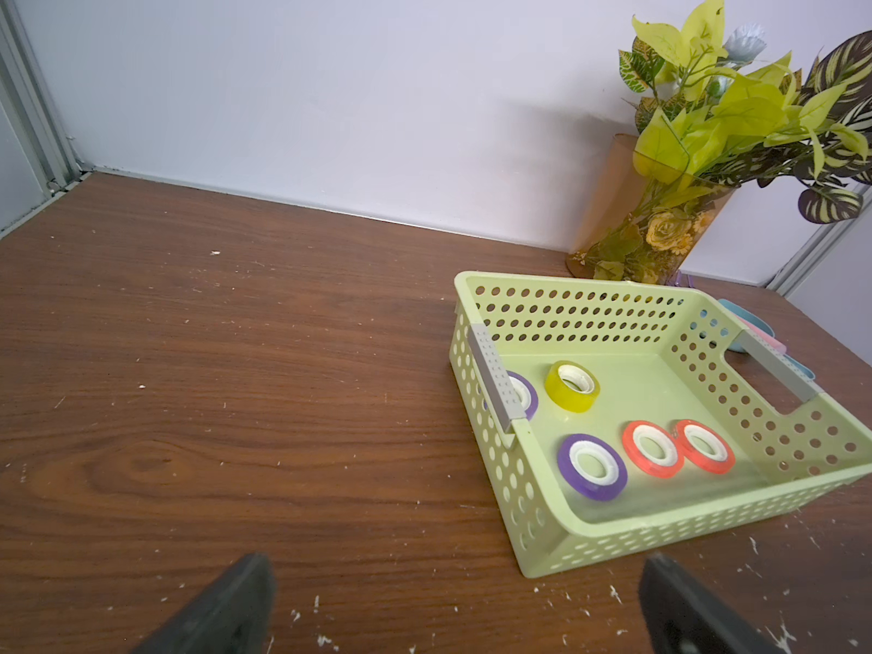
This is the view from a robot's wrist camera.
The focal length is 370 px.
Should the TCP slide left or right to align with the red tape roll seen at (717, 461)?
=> Right.
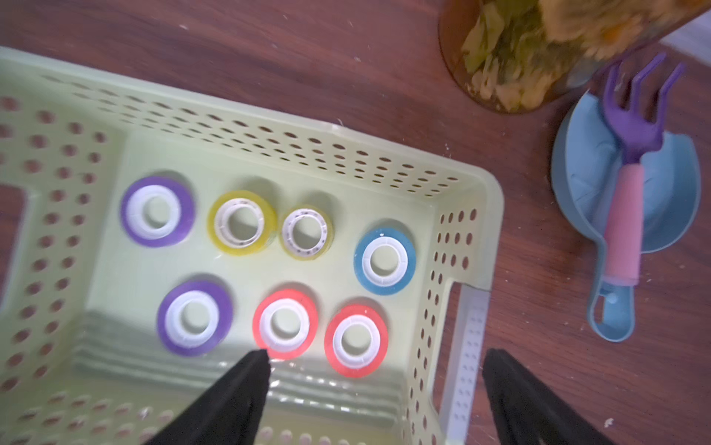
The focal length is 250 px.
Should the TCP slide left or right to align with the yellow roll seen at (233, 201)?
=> Left.
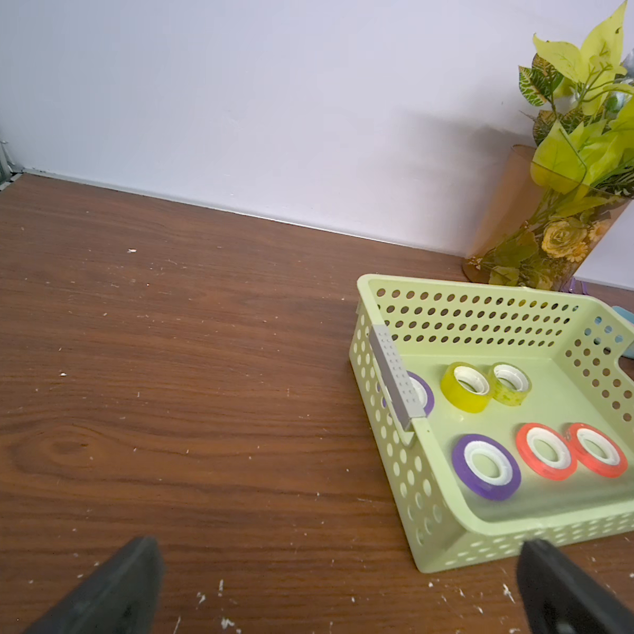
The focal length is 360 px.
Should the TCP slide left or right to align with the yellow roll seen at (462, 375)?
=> Right.
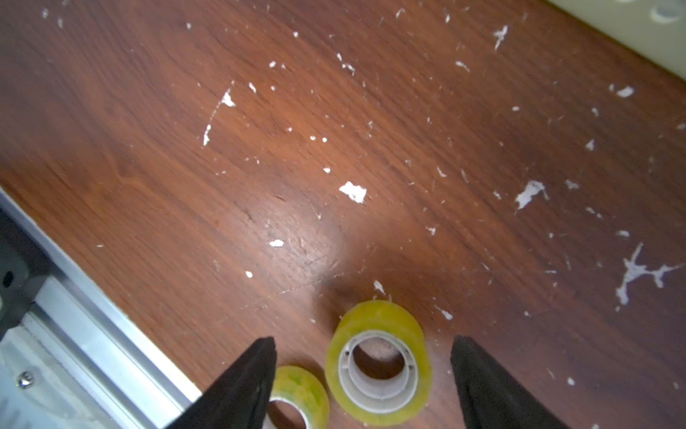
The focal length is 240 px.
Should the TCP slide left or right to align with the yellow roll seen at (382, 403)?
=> Right.
